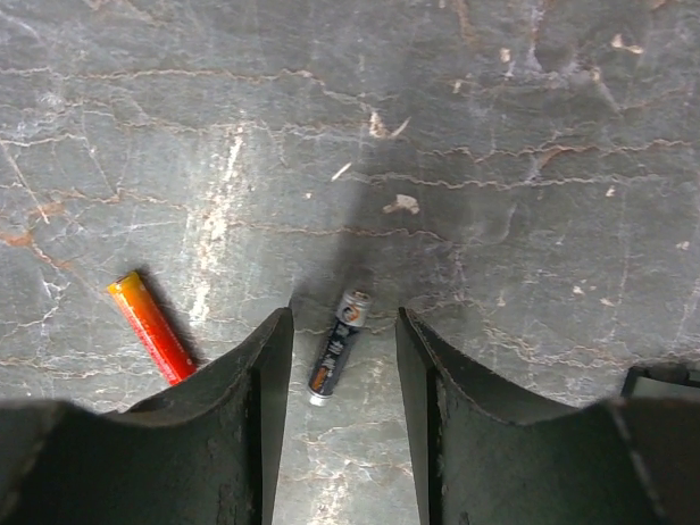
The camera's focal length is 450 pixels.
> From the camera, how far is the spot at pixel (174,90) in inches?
Approximately 5 inches
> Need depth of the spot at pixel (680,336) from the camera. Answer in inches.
Approximately 6 inches
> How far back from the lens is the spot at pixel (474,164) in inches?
Approximately 5 inches
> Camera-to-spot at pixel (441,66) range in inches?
Approximately 5 inches
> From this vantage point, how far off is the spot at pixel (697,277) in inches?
Approximately 6 inches
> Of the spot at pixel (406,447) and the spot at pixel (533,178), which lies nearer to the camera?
The spot at pixel (533,178)
